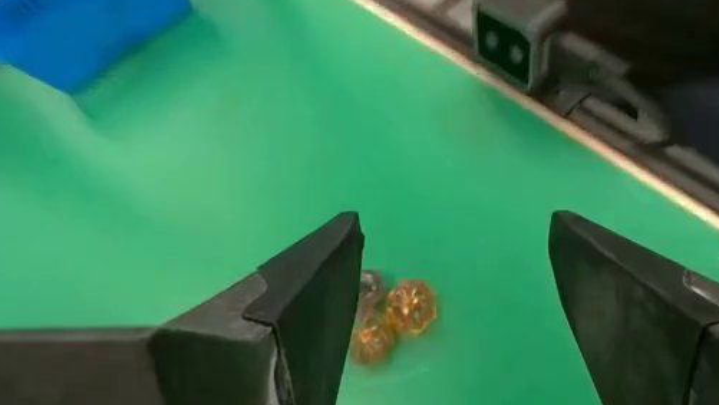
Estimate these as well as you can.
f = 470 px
In reality, the orange pumpkins is 2.2 centimetres wide.
